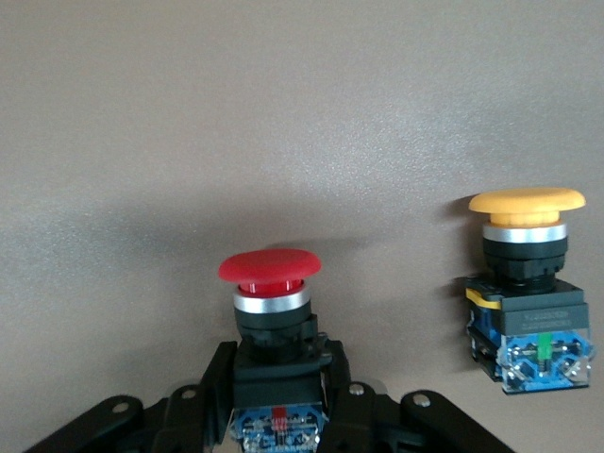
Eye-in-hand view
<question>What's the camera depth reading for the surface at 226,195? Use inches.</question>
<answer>approximately 6.4 inches</answer>
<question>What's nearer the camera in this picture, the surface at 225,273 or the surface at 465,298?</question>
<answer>the surface at 225,273</answer>
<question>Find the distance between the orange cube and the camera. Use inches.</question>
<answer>This image doesn't seem to have an orange cube in it.</answer>
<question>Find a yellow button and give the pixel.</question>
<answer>528,284</answer>
